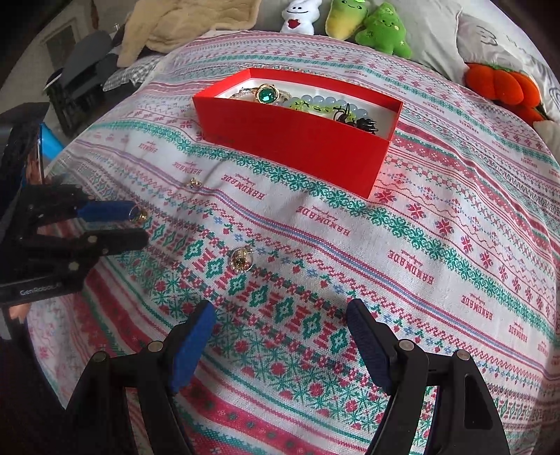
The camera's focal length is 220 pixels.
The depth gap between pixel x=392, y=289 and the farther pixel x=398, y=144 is 6.7 cm.
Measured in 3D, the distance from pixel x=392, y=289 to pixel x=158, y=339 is 14.5 cm.
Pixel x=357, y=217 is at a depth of 14.6 cm.
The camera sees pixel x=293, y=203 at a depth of 15.6 cm.
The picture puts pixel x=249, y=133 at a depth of 16.4 cm.
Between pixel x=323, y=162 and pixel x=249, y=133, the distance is 6.9 cm.
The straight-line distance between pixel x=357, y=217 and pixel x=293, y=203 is 4.8 cm.
